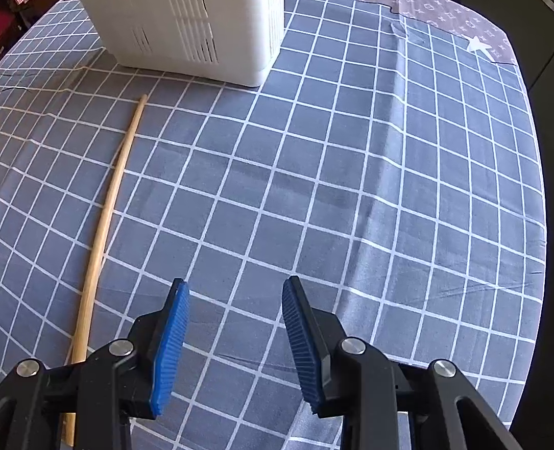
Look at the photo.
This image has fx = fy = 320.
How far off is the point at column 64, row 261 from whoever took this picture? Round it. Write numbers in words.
Six inches
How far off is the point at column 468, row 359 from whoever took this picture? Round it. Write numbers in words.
Six inches
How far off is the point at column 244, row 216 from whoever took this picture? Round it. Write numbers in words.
Seven inches
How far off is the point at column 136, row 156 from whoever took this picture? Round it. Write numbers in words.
Seven inches
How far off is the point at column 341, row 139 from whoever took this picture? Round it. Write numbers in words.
Seven inches
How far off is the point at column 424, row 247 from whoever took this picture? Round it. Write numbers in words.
Seven inches
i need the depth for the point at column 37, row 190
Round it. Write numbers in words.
Seven inches
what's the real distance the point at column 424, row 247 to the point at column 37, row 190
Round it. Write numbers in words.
Ten inches
